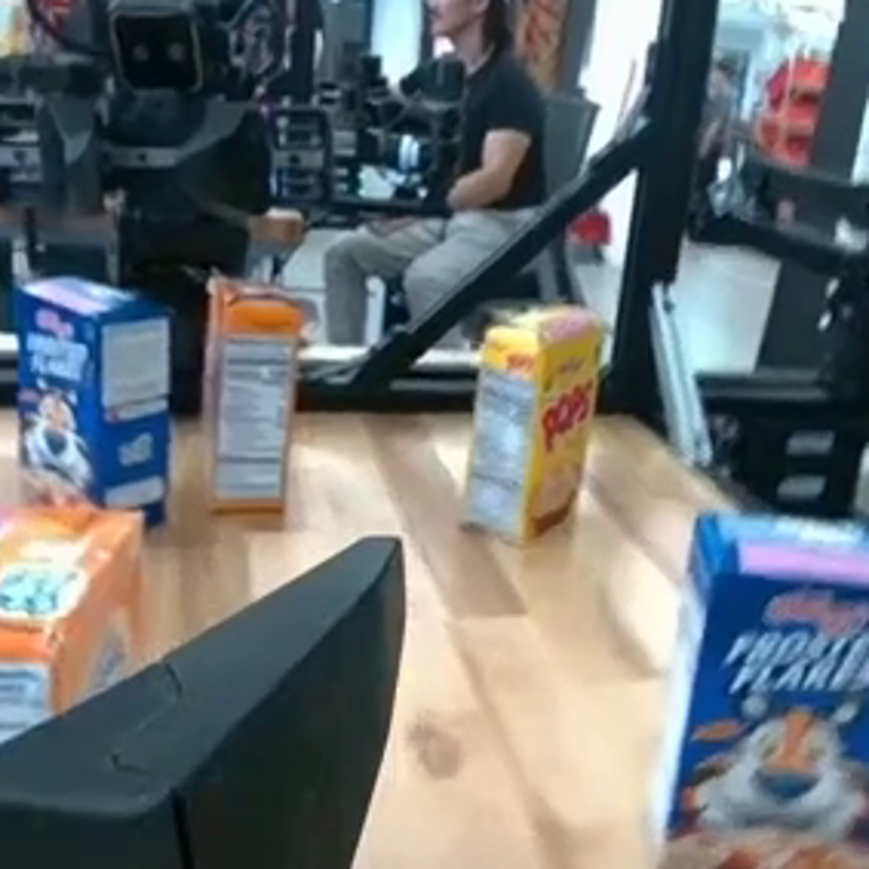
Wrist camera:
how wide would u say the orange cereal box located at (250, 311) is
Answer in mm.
Looks like 46mm.

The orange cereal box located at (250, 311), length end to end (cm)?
Probably 13.0cm.

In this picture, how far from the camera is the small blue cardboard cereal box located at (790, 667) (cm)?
The camera is 31.5cm from the small blue cardboard cereal box located at (790, 667).

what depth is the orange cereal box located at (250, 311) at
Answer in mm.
Roughly 537mm from the viewpoint.

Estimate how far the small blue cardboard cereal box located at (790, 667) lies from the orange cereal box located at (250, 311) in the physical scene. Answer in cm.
Roughly 35.6cm.

